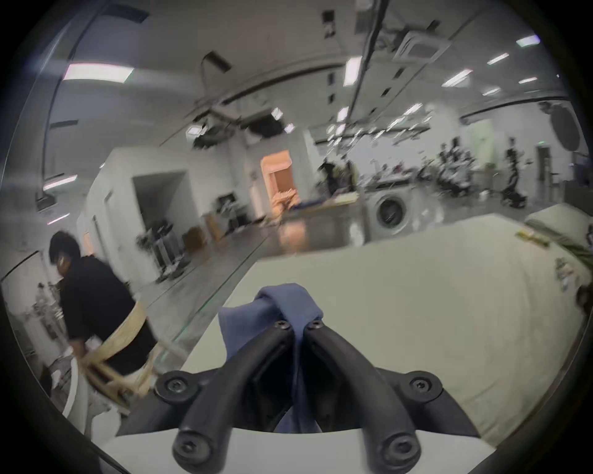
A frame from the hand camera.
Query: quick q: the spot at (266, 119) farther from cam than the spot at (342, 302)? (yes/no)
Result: Yes
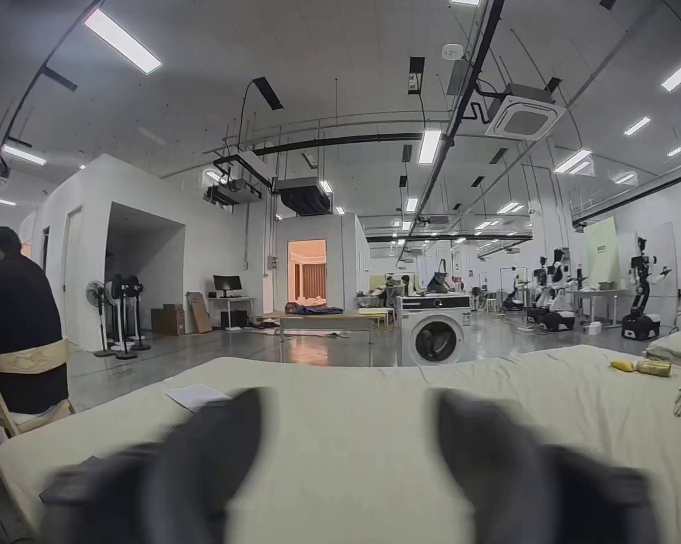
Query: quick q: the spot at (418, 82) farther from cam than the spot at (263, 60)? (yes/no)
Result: Yes
